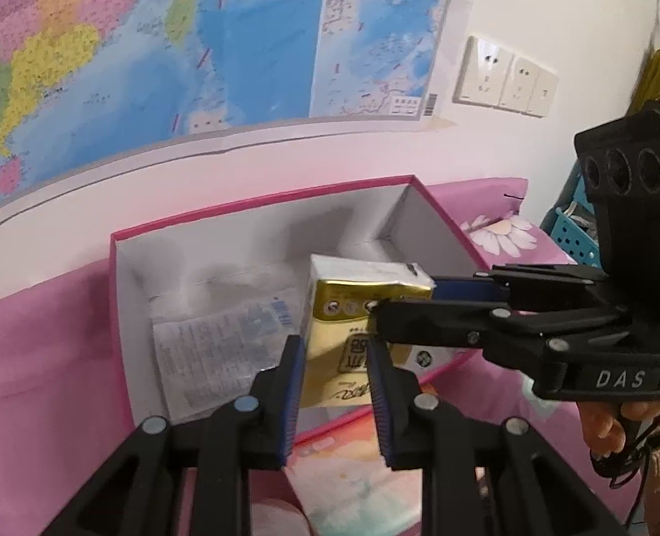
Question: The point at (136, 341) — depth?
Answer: 188 millimetres

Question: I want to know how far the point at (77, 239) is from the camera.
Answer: 210 millimetres

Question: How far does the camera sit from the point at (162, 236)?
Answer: 215 millimetres

